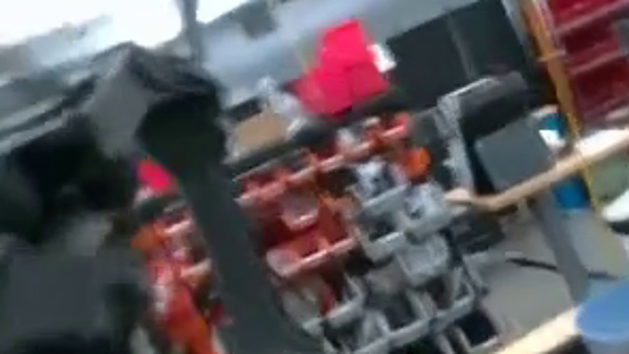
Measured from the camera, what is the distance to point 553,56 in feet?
15.47

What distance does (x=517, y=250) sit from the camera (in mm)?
4124

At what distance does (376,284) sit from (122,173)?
1.93 meters

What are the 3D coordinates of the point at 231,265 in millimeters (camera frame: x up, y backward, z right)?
(-75, -587, -68)

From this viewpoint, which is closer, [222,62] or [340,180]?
[340,180]

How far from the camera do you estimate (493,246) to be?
429.7 centimetres

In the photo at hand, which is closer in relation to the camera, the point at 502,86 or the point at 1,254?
the point at 1,254

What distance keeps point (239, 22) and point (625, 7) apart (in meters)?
2.66

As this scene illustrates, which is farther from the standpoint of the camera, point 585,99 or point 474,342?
point 585,99

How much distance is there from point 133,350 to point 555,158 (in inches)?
85.35

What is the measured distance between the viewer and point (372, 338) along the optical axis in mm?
2175

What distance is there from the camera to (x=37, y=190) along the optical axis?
346 millimetres

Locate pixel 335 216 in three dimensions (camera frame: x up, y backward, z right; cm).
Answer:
(-13.0, -223.0, 7.4)

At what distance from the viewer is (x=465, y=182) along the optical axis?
97.65 inches

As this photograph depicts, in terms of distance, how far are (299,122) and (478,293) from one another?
32.51 inches

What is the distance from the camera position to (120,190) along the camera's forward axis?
0.38 metres

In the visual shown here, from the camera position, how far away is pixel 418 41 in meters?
4.90

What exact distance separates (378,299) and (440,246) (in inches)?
10.64

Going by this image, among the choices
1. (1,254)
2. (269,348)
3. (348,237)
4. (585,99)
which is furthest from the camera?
(585,99)

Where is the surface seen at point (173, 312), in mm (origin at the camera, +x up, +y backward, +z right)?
(-461, -2365, -468)

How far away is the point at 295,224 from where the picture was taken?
2.23m

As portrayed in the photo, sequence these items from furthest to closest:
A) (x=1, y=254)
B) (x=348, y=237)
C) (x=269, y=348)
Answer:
(x=348, y=237) → (x=269, y=348) → (x=1, y=254)

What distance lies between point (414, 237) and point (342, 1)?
3.13 meters
